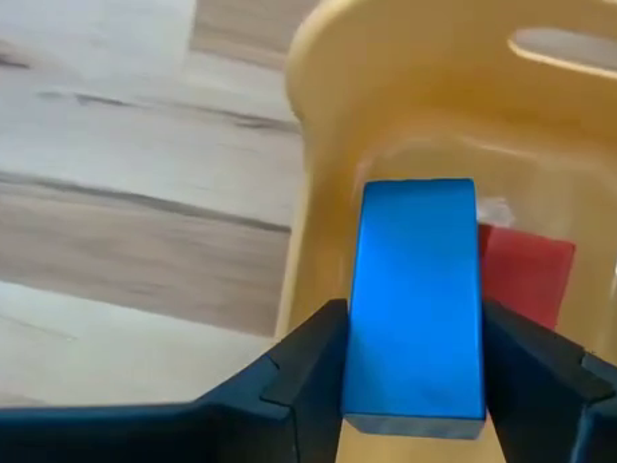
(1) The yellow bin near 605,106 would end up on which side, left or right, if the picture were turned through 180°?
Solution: left
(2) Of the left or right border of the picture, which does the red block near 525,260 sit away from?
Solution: left
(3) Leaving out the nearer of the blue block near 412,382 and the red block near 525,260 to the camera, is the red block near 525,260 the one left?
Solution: yes
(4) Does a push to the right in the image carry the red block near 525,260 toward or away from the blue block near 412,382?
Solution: away from
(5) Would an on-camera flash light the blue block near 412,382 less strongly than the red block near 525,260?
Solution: no
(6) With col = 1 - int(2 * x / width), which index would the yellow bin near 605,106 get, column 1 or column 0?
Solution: column 0
